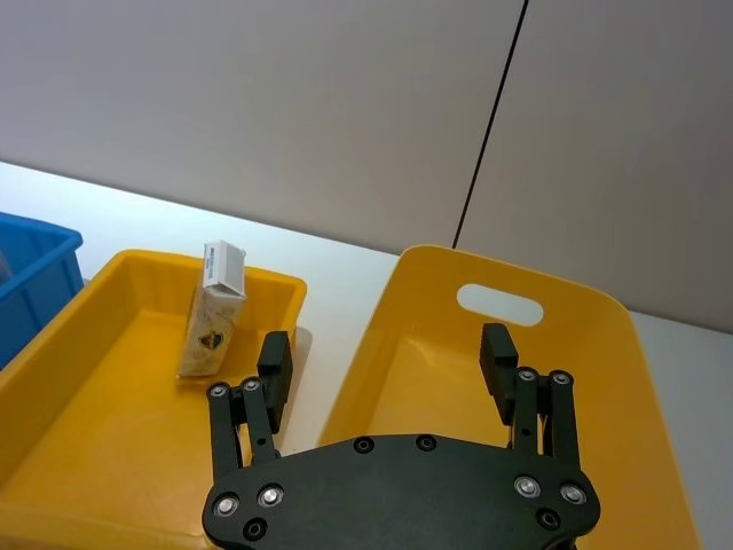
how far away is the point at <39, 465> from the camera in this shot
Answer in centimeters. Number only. 31.9
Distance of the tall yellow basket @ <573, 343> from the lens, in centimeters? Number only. 42.0
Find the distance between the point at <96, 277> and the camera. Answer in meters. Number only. 0.384
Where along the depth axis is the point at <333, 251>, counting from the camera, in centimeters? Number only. 58.0
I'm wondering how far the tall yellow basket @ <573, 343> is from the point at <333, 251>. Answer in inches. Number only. 11.8
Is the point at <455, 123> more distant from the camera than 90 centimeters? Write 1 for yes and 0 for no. 0
